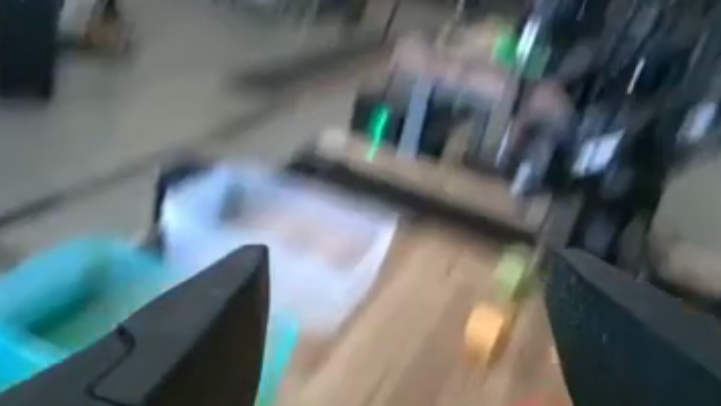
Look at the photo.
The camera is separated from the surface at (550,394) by 0.545 meters.
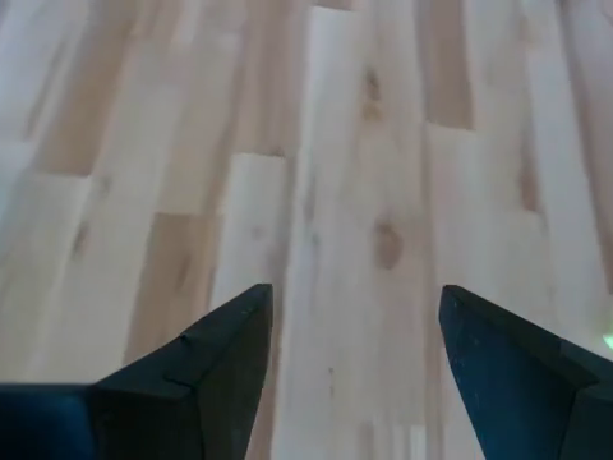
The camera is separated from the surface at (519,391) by 0.071 meters.
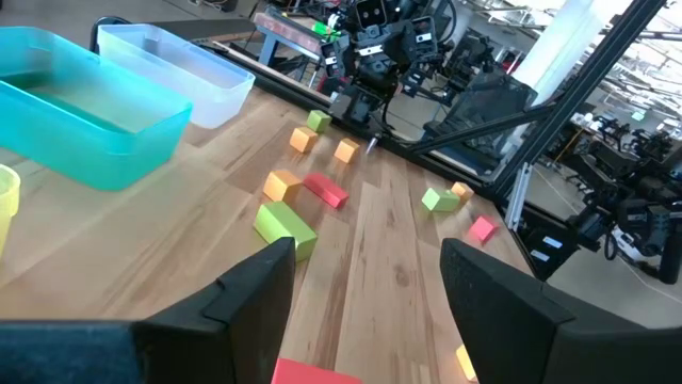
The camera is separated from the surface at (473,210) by 0.687 meters.
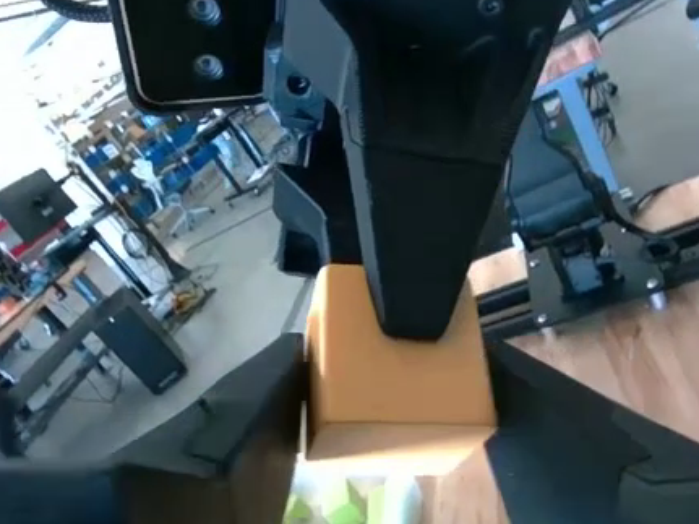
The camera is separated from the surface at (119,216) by 4.873 meters.
